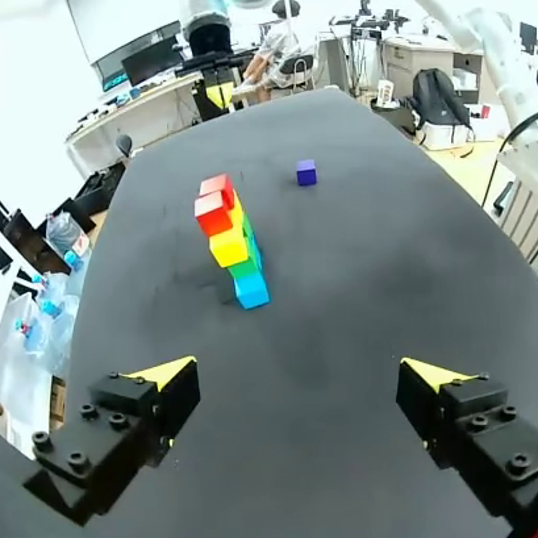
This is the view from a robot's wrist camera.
Operator: Suppose the picture is mirrored top-to-bottom. Is the red cube at pixel (209, 208) then to the right or left of the purple cube at pixel (305, 169)?
1) right
2) left
Robot: 2
Operator: With x increasing rightward in the image, would sorting the list [the purple cube at pixel (305, 169), the red cube at pixel (209, 208)] by descending x leave it unchanged?
1) yes
2) no
Robot: 1
Operator: Is the sign of range_to(the yellow cube at pixel (229, 249)) minus range_to(the purple cube at pixel (305, 169)) negative or positive?
1) negative
2) positive
Robot: 1
